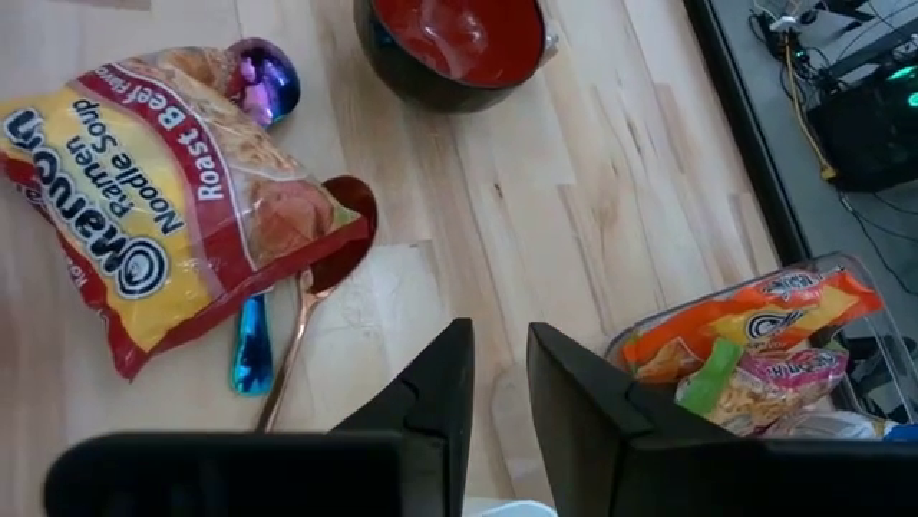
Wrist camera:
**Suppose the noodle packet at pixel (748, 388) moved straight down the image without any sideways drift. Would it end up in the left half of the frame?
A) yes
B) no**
B

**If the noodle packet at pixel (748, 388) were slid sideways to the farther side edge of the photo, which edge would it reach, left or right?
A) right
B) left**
B

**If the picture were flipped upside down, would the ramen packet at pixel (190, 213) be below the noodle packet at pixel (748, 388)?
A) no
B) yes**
B

